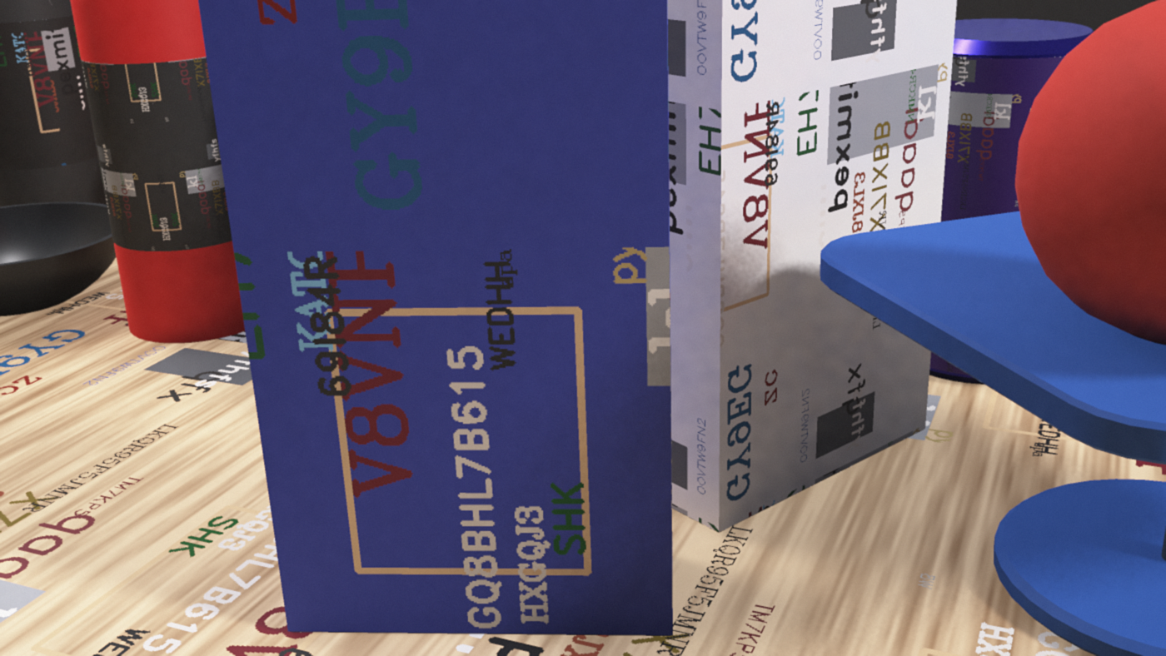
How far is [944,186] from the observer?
0.421 m

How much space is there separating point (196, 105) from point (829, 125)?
26.4cm

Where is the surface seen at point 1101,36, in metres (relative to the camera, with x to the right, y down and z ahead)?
(0.100, -0.056, 0.235)

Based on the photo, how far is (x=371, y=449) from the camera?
0.292 m

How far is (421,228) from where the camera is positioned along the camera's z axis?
0.271 m

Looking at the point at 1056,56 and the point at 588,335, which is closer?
the point at 588,335

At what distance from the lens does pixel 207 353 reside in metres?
0.497

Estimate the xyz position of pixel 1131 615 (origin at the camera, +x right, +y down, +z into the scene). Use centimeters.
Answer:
(13.2, 6.9, 29.4)

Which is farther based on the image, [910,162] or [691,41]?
[910,162]

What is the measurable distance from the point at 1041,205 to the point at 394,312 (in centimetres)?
14.0

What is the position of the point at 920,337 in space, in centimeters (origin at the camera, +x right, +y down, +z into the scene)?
(7.5, 0.2, 27.2)

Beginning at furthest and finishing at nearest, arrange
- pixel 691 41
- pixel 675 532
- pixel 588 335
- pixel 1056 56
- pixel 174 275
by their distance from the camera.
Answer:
1. pixel 174 275
2. pixel 1056 56
3. pixel 675 532
4. pixel 691 41
5. pixel 588 335

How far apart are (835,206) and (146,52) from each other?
27.5 centimetres

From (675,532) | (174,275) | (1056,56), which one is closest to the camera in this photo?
(675,532)

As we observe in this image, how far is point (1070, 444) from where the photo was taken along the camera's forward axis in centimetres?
39.6

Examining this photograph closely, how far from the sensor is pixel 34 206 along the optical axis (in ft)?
1.987

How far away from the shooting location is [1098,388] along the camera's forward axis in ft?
0.757

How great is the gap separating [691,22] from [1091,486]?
0.177 meters

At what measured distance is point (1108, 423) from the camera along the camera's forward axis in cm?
22.1

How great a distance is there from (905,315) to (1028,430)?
0.506 feet

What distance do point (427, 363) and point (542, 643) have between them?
0.078 meters

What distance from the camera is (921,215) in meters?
0.375
